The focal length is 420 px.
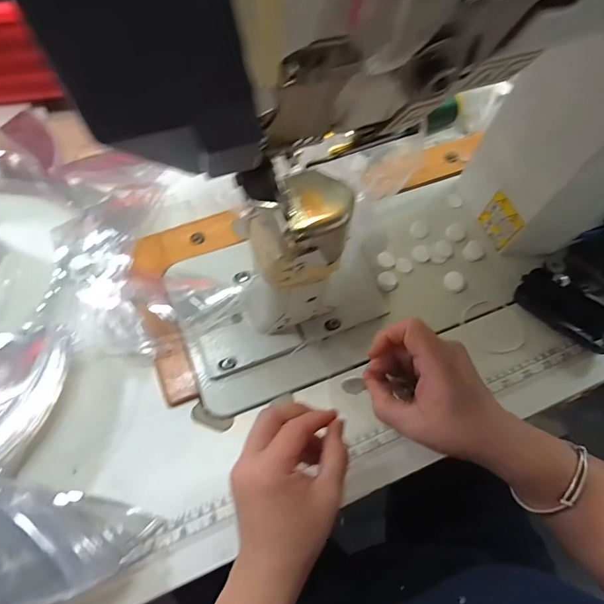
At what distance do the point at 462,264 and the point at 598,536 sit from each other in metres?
0.284

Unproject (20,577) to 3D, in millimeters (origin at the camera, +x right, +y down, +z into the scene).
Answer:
(-203, 200, 309)

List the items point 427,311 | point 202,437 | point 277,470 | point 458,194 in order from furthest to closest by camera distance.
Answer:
point 458,194, point 427,311, point 202,437, point 277,470

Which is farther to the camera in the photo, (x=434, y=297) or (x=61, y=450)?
(x=434, y=297)

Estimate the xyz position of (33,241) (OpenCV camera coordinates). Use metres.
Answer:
(-0.335, -0.075, 0.545)

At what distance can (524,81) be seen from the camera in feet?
1.231

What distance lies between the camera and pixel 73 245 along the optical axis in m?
0.463

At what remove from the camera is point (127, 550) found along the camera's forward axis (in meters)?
0.340

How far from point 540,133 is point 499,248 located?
5.14 inches

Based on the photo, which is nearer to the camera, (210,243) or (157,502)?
(157,502)

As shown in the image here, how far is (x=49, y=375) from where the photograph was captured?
40.2 cm

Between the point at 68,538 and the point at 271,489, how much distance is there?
17.3 cm

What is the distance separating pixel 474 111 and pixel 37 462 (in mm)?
657

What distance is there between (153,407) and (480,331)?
0.345 metres

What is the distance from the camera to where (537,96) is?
1.212ft

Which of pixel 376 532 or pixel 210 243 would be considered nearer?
pixel 210 243

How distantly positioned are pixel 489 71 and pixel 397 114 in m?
0.046

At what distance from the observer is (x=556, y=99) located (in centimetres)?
35.2

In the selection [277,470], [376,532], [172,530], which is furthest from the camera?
[376,532]

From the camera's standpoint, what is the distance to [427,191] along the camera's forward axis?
50.4 cm

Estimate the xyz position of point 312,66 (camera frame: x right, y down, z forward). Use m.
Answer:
(0.004, -0.085, 0.153)

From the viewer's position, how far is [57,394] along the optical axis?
40.0 cm

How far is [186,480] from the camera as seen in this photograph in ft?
1.228
